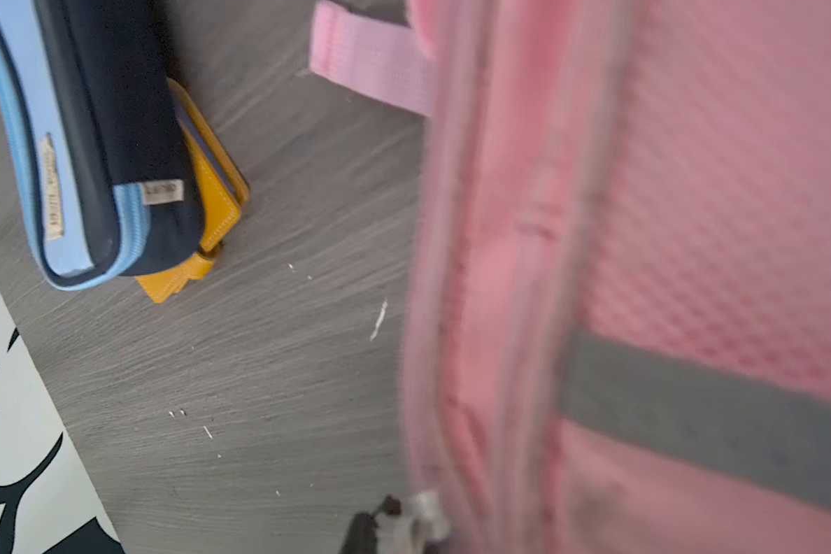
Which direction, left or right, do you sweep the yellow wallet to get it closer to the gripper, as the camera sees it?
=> right
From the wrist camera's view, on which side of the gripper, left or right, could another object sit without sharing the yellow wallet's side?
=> right
